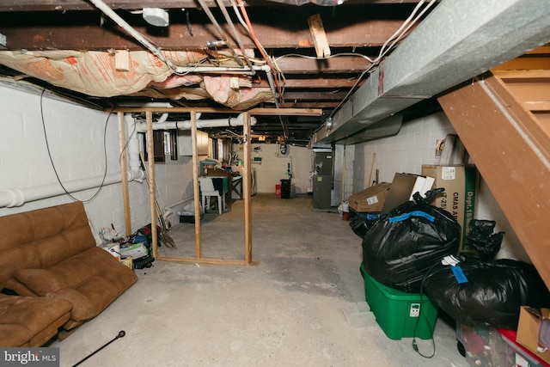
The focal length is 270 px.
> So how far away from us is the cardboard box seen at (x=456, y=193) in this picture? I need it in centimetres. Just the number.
201.7
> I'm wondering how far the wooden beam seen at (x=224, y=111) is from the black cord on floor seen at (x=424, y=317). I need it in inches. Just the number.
90.4
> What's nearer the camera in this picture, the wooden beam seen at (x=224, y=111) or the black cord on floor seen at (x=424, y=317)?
black cord on floor
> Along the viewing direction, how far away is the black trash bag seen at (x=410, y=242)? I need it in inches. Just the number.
64.8
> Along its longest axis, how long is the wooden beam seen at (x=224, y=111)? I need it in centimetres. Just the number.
207.8
